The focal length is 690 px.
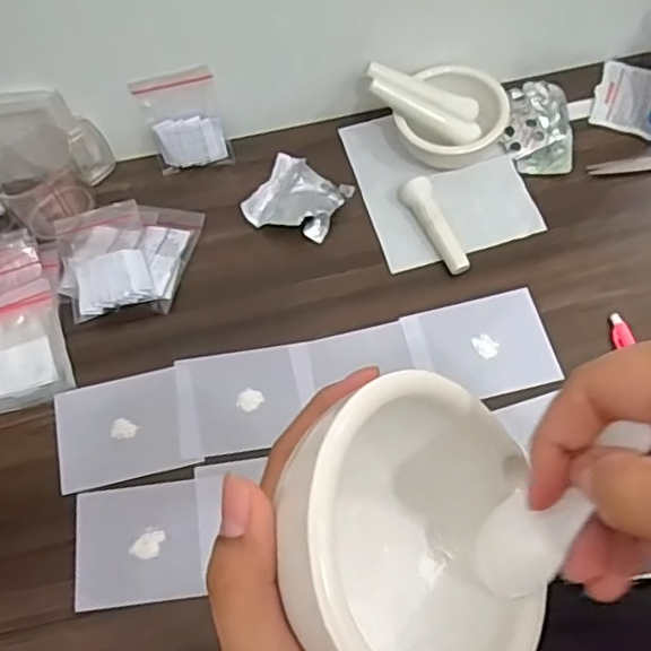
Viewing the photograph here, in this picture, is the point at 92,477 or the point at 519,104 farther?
the point at 519,104

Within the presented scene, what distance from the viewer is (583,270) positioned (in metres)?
0.58

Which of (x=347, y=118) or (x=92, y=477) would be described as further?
(x=347, y=118)

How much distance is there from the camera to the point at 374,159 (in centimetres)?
64.2

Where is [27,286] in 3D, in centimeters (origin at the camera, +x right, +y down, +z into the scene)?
(-25.7, -3.4, 59.6)

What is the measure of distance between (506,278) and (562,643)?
321 millimetres

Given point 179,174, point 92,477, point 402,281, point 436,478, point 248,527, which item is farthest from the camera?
point 179,174

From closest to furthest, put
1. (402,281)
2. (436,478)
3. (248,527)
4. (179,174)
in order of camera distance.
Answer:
(248,527), (436,478), (402,281), (179,174)

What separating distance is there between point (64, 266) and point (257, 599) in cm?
47.7

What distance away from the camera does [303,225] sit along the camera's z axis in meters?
0.60

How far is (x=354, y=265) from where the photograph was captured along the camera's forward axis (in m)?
0.60

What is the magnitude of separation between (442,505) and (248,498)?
8.9 cm

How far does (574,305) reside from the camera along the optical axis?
0.56 m

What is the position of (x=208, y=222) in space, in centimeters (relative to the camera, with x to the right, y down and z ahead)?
(-10.4, -9.2, 61.7)

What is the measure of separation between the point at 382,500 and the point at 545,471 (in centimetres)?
6.0

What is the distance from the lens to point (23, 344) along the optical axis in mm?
576

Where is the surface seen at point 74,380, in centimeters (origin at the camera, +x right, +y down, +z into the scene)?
(-20.6, 4.5, 56.6)

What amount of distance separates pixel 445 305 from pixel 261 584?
0.42 meters

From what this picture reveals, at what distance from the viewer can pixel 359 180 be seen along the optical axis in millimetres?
634

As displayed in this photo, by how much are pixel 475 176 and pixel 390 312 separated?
15.6 cm

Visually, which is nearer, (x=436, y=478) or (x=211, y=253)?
(x=436, y=478)

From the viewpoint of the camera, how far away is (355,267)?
0.60m

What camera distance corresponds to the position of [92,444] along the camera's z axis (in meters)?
0.54
